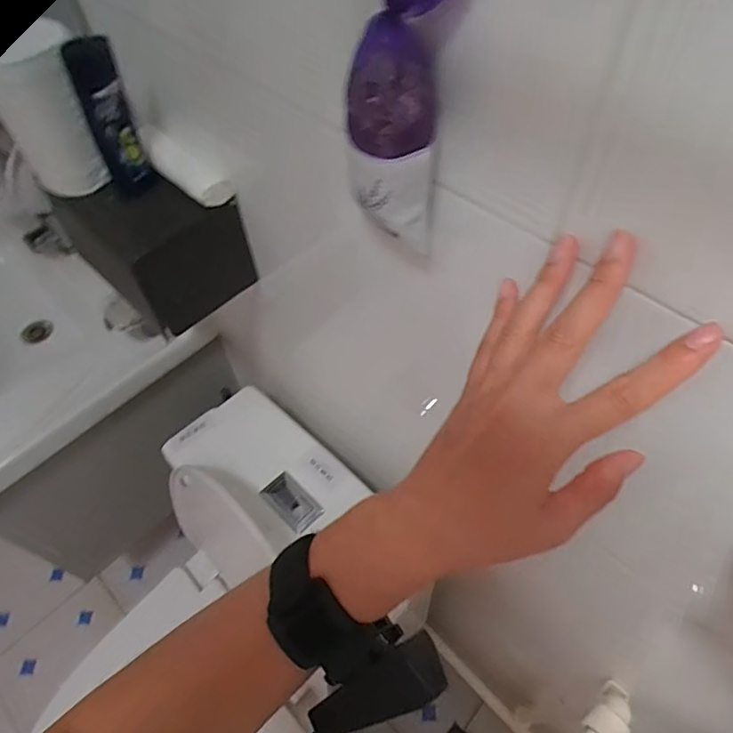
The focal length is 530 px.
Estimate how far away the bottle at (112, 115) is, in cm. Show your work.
Edges: (79, 37), (139, 195)
True span ≈ 14.7 cm
Span in pixels = √((139 - 79)² + (195 - 37)²) = 169 px
Depth = focal length · true span / span in pixels = 530 · 14.7 / 169 = 46.1 cm
